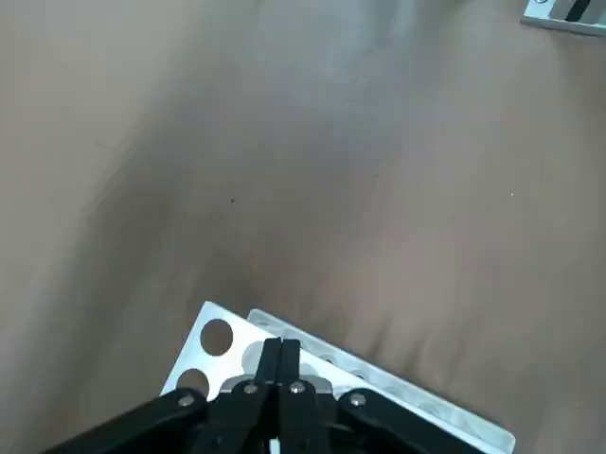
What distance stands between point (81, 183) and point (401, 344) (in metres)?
0.376

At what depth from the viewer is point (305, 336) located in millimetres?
307

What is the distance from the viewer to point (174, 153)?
391 millimetres

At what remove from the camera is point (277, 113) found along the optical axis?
0.374 metres

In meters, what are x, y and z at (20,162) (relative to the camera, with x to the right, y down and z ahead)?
(-0.343, -0.080, 0.440)

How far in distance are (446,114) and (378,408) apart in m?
0.301

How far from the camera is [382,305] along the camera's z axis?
0.999 feet

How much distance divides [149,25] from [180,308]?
1.155ft

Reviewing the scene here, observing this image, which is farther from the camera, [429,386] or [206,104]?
[206,104]

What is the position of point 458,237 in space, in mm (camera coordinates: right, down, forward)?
(129, 8, 304)

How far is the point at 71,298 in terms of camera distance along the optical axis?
37.5 centimetres

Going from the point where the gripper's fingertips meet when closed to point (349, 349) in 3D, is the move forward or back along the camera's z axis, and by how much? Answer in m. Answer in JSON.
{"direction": "forward", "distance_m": 0.146}

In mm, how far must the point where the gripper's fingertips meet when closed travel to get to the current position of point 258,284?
180

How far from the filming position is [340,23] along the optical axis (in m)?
0.385

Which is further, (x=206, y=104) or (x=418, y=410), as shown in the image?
(x=206, y=104)

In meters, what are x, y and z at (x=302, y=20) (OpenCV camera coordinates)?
(-0.002, -0.227, 0.397)

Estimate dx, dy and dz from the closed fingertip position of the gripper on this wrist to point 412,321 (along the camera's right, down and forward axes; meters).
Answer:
(0.096, 0.020, 0.141)

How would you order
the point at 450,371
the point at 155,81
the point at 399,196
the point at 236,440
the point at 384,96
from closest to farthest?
the point at 236,440
the point at 450,371
the point at 399,196
the point at 384,96
the point at 155,81

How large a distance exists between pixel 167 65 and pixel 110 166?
5.33 inches

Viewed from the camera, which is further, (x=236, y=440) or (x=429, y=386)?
(x=429, y=386)

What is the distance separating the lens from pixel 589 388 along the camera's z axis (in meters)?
0.260

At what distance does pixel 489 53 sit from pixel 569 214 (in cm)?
16.5

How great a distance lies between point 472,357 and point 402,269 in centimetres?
8.5

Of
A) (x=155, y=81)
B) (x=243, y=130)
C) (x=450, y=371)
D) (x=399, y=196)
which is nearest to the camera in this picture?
(x=450, y=371)

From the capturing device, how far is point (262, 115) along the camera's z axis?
378 mm

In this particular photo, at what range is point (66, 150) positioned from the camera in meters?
0.428

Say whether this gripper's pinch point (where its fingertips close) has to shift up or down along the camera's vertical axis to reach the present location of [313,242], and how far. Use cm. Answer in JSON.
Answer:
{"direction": "up", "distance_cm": 4.2}
